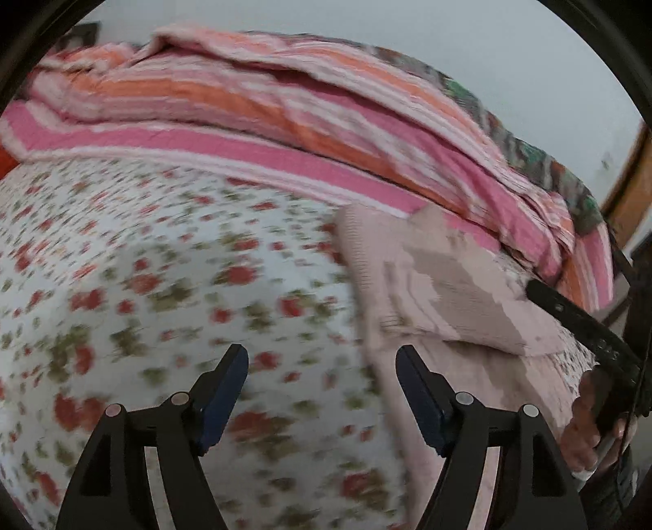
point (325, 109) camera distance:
0.292 m.
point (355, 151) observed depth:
0.337 m.
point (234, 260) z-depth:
0.185 m.
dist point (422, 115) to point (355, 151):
0.123 m.
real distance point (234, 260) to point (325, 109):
0.262 m.
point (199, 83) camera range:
0.244 m.
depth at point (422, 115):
0.294 m.
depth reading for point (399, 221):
0.314 m.
